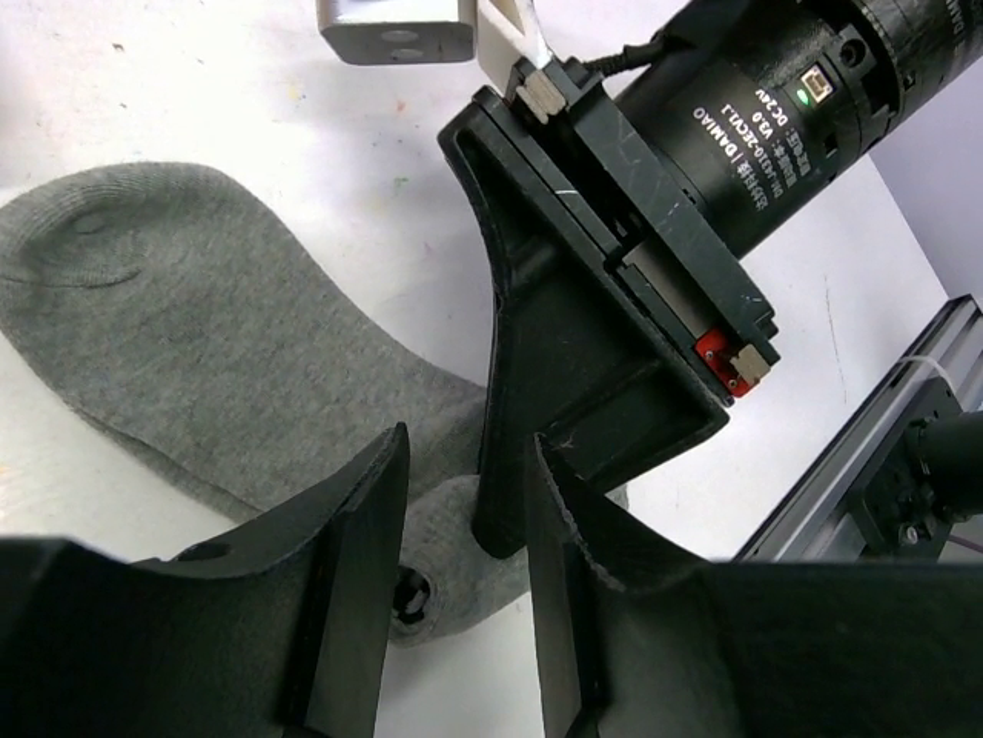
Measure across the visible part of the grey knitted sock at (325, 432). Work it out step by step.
Actual size: about 18.0 cm
Endpoints: (28, 194), (522, 590)
Apparent size = sqrt((522 - 28)^2 + (590 - 194)^2) = 633 px
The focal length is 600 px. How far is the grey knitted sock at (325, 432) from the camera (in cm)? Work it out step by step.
Depth = focal length * actual size / apparent size = 600 * 18.0 / 633 = 17.1 cm
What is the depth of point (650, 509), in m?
0.263
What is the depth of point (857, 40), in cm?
13.7
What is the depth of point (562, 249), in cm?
14.4
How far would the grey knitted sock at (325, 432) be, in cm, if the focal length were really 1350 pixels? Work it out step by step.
Depth = focal length * actual size / apparent size = 1350 * 18.0 / 633 = 38.4 cm
